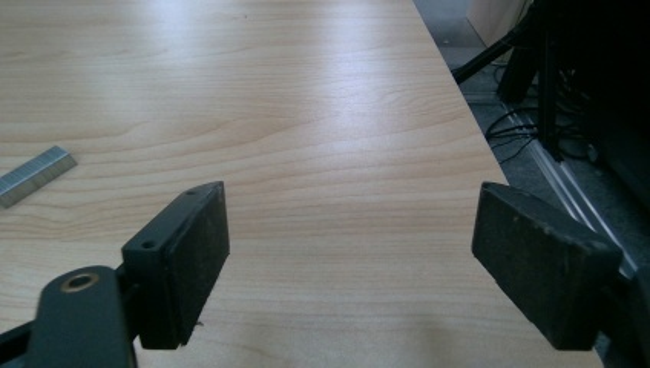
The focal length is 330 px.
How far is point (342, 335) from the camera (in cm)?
11.6
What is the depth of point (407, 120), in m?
0.197
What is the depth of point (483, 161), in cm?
17.2
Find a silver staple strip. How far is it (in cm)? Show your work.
Location: (20, 181)
Edge pixels: (25, 163), (40, 186)
Size in pixels = sqrt((40 - 25)**2 + (186 - 163)**2) = 27 px
Actual size ~ 1.4 cm
Depth = focal length * actual size / size in pixels = 330 * 1.4 / 27 = 17.1 cm
